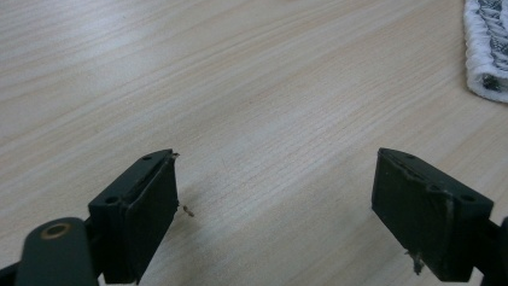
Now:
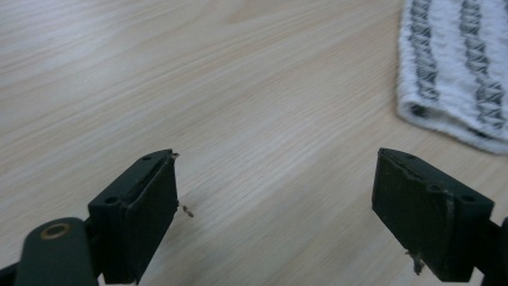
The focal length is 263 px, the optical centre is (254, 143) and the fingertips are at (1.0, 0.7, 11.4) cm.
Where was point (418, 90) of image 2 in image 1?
[493, 61]
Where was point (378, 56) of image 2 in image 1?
[442, 30]
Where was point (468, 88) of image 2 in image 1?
out of view
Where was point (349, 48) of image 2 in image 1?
[410, 23]
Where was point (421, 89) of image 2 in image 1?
[496, 61]
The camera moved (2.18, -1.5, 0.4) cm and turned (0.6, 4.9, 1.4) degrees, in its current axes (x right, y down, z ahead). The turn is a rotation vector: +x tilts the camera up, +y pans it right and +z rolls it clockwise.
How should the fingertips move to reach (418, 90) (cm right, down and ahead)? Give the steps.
Same point in image 1: (493, 61)
Lens distortion: small
Without the rotation = (493, 61) rotated by (-0.6, -4.9, -1.4) degrees = (452, 64)
Disparity in x = 452 - 418 = 34 px
Pixels from centre = 452 - 254 = 198 px
Depth = (focal length · move right - pixels from centre · move ahead) / disparity = (263 · 2.18 - 198 · 0.4) / 34 = (573.34 - 79.2) / 34 = 494.14 / 34 = 14.5 cm
Right of the camera = (x - centre x) · depth / focal length = (418 - 254) · 14.5 / 263 = 9.0 cm
Down from the camera = (y - centre y) · depth / focal length = (90 - 143) · 14.5 / 263 = -2.9 cm
Offset = (right, down, depth) - fingertips = (9.0, -2.9, 14.5) - (1.0, 0.7, 11.4) = (8.0, -3.6, 3.1) cm
Between the fingers? no
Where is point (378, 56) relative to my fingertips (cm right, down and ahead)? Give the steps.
Same point in image 1: (442, 30)
Lens distortion: small
Without the rotation = (442, 30) rotated by (-0.6, -4.9, -1.4) degrees = (407, 35)
Disparity in x = 407 - 378 = 29 px
Pixels from centre = 407 - 254 = 153 px
Depth = (focal length · move right - pixels from centre · move ahead) / disparity = (263 · 2.18 - 153 · 0.4) / 29 = (573.34 - 61.2) / 29 = 512.14 / 29 = 17.7 cm
Right of the camera ≈ 8.4 cm
Down from the camera ≈ -6.0 cm
Offset = (right, down, depth) - fingertips = (8.4, -6.0, 17.7) - (1.0, 0.7, 11.4) = (7.4, -6.7, 6.3) cm
Between the fingers? no
